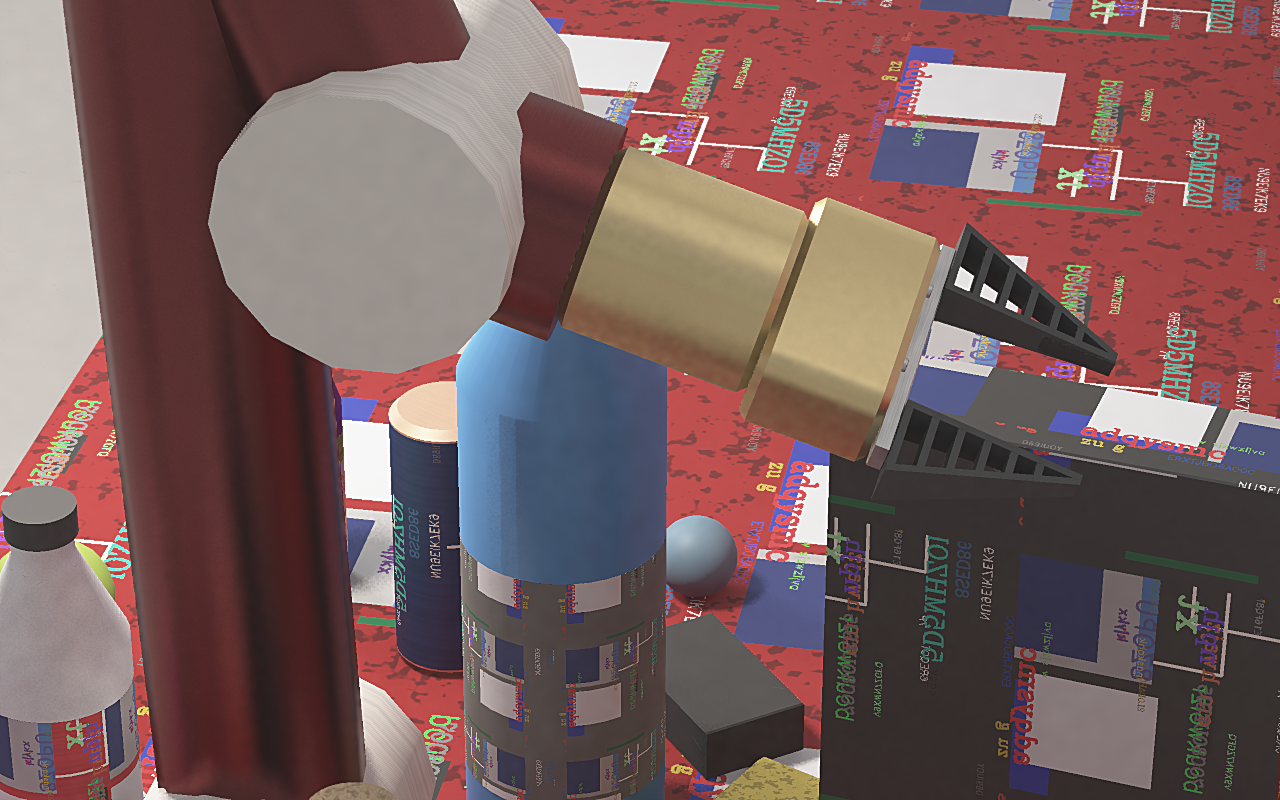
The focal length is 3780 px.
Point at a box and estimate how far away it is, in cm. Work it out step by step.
Position in the image: (725, 701)
Endpoints: (676, 746), (760, 662)
Size in the image = sqrt((760 - 676)^2 + (746 - 662)^2) = 119 px
True size ≈ 5.7 cm
Distance from the camera = focal length * true size / size in the image = 3780 * 5.7 / 119 = 181.1 cm
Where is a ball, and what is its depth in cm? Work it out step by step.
Position in the image: (699, 556)
Endpoints: (702, 516), (702, 596)
Size in the image = 596 - 516 = 80 px
True size ≈ 3.9 cm
Distance from the camera = focal length * true size / size in the image = 3780 * 3.9 / 80 = 184.3 cm
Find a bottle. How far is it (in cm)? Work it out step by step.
Position in the image: (562, 567)
Endpoints: (460, 559), (665, 559)
Size in the image = 665 - 460 = 205 px
True size ≈ 8.6 cm
Distance from the camera = focal length * true size / size in the image = 3780 * 8.6 / 205 = 158.6 cm
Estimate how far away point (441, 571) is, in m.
1.756
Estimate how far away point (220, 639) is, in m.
1.403
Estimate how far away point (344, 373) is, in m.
2.041
